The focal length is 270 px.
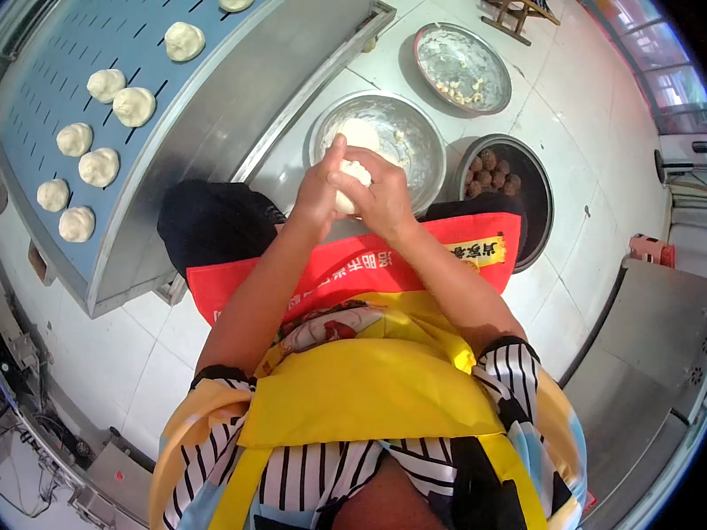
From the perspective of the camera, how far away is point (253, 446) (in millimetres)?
170

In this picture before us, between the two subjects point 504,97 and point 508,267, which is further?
point 504,97

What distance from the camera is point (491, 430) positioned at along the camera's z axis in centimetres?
18.1

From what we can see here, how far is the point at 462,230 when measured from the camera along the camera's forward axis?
0.455 m

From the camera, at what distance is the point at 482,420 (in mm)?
193

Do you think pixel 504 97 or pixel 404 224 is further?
pixel 504 97

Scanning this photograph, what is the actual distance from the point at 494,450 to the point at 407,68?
39.99 inches

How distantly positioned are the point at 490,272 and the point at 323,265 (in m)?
0.297

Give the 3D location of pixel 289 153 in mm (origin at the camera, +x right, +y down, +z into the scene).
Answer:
(-186, -333, 744)

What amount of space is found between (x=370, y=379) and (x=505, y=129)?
106.7 centimetres

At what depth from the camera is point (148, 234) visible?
38.4 centimetres

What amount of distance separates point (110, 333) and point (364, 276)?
1.179 m

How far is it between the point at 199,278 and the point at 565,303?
55.48 inches

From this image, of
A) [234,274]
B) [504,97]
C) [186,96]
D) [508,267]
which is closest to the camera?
[186,96]

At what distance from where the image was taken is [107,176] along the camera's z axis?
0.277 meters

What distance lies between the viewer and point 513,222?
413mm

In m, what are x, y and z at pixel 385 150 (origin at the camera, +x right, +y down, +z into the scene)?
(0.105, -0.352, 0.784)

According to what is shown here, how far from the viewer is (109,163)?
271 mm

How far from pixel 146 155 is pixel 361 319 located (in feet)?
1.287

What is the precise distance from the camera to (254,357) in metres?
0.301

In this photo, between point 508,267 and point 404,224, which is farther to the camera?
point 508,267

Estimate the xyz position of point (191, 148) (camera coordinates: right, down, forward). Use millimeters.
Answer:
(-264, -194, 358)

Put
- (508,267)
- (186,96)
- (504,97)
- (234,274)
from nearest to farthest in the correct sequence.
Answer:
(186,96), (234,274), (508,267), (504,97)
